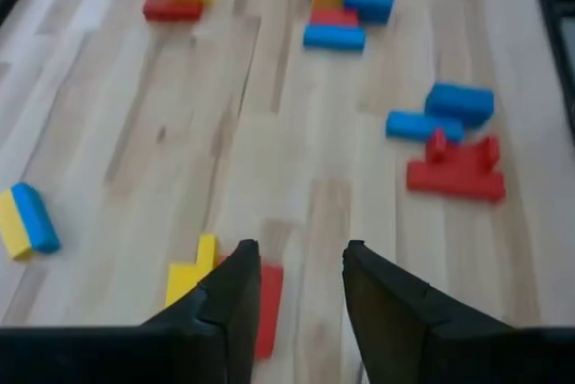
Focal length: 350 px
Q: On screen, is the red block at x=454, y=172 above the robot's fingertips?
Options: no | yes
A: yes
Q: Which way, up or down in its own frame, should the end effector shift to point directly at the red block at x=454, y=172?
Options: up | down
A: down
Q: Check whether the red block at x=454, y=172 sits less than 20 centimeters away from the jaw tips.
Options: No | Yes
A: No
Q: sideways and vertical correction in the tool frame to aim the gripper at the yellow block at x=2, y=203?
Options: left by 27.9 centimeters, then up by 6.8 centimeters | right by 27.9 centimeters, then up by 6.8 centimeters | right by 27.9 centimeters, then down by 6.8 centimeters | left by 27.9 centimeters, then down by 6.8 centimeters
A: left by 27.9 centimeters, then down by 6.8 centimeters
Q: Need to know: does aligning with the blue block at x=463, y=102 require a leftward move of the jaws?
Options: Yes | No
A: No
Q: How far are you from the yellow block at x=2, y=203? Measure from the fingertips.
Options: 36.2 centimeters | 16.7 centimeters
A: 36.2 centimeters
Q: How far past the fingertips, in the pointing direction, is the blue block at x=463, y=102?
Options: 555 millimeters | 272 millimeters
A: 272 millimeters
